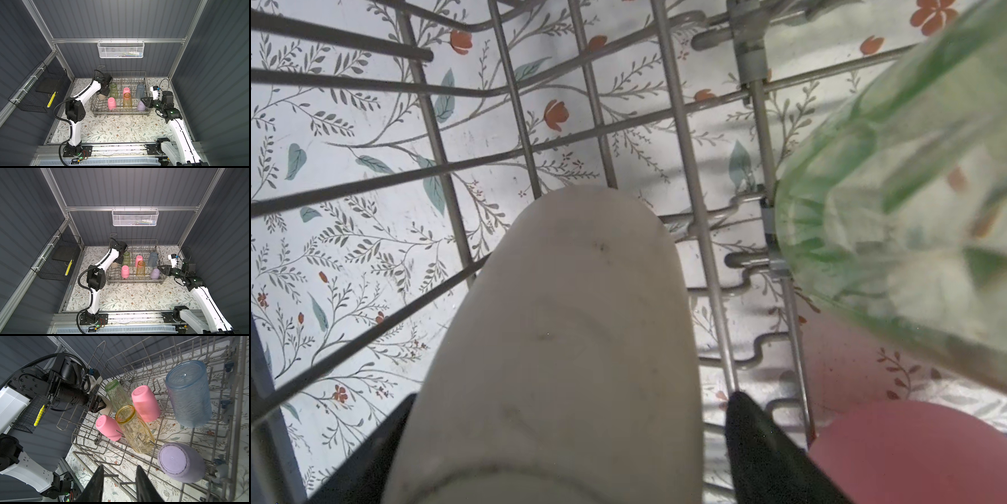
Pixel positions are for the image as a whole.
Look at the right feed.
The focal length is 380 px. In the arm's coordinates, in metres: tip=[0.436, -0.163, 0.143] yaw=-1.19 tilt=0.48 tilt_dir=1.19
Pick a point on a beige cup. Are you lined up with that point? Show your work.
Beige cup: pixel (561, 304)
Where the gripper would land: (652, 261)
Gap right in the picture: about 0.000 m
Gap up in the picture: about 0.030 m, ignoring height (the point only appears below the landing spot because of the viewpoint)
Picture right, in the arm's axes = (cos(yaw), sin(yaw)) = (cos(-1.19), sin(-1.19)) = (0.372, -0.928)
Picture up, in the arm's axes = (-sin(yaw), cos(yaw)) = (0.928, 0.372)
Move = gap right * picture right + gap up * picture up = 0.000 * (0.372, -0.928) + 0.030 * (0.928, 0.372) = (0.028, 0.011) m
Goal = tip + move = (0.436, -0.163) + (0.028, 0.011) = (0.464, -0.152) m
Length of the move = sqrt(0.028^2 + 0.011^2) = 0.030 m
Lined up (within 0.02 m)? 0.030 >= 0.02, so no
